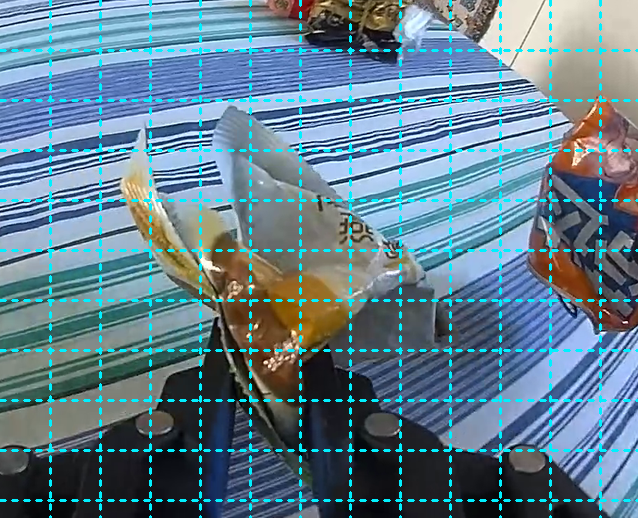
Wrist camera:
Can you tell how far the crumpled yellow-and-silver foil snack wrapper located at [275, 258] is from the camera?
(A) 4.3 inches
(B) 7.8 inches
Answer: A
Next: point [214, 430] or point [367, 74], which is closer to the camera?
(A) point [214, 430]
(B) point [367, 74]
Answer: A
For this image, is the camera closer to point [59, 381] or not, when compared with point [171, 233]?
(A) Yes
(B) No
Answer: B
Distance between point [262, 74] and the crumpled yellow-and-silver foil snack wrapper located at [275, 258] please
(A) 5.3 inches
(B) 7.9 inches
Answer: B
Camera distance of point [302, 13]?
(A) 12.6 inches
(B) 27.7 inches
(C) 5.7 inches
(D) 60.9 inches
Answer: A
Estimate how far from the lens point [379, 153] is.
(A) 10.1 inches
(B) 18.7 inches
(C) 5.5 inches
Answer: A
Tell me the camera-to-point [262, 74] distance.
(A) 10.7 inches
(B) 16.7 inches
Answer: A
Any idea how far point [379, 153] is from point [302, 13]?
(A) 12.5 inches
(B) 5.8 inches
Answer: B
